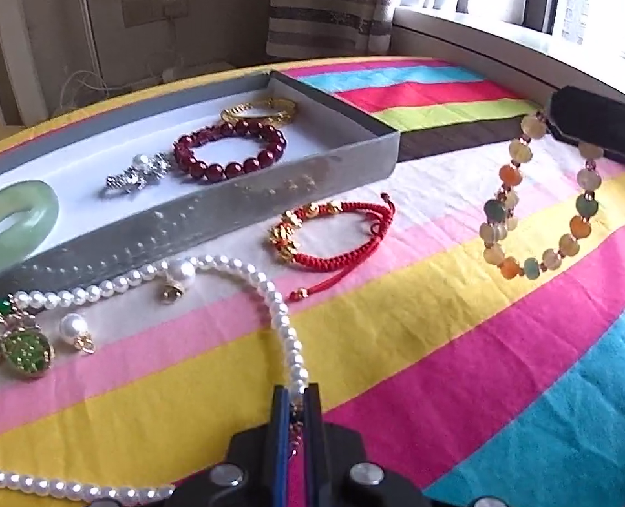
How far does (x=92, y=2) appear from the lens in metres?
0.771

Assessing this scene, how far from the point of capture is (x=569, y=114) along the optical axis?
11.0 centimetres

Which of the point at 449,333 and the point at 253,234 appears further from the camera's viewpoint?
the point at 253,234

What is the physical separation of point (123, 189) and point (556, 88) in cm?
50.0

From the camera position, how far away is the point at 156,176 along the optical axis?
9.55 inches

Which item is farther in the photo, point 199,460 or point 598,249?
point 598,249

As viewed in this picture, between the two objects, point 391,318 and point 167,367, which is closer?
point 167,367

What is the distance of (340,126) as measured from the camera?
0.284 meters

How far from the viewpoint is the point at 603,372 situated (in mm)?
145

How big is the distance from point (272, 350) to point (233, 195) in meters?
0.082

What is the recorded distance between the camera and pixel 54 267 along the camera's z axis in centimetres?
15.7

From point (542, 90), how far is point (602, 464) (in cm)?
47.5

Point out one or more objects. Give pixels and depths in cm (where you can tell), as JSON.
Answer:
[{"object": "pale green bangle", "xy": [8, 224]}, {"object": "pearl necklace", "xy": [53, 482]}, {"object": "bedspread", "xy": [492, 392], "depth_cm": 14.0}, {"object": "dark red bead bracelet", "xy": [232, 156]}, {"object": "tray", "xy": [234, 198], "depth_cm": 19.5}, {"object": "gold bangle", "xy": [263, 111]}]

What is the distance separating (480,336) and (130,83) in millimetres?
1075

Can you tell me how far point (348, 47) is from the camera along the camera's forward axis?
2.626ft

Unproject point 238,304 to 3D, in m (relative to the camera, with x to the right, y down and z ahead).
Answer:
(-0.032, 0.022, 0.171)

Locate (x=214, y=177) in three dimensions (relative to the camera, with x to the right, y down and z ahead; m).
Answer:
(-0.060, -0.048, 0.239)

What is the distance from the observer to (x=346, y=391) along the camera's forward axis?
141 millimetres
